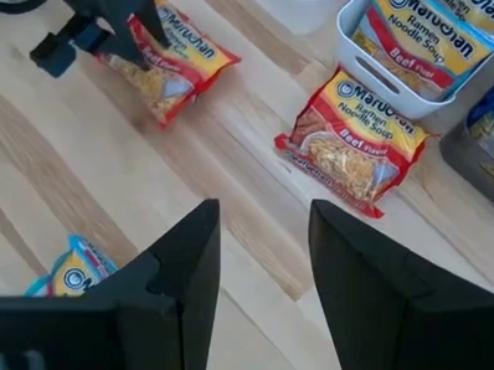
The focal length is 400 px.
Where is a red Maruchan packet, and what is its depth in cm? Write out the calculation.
Position in the image: (354, 144)
Edges: (305, 107), (401, 179)
Size in the image = √((401 - 305)² + (179 - 107)²) = 120 px
Real size ≈ 12.4 cm
Depth = focal length · real size / size in the image = 400 · 12.4 / 120 = 41.3 cm
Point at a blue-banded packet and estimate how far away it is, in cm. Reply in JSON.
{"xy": [83, 266], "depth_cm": 38.7}
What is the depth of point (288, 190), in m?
0.444
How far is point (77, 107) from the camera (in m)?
0.498
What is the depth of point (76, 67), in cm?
51.2
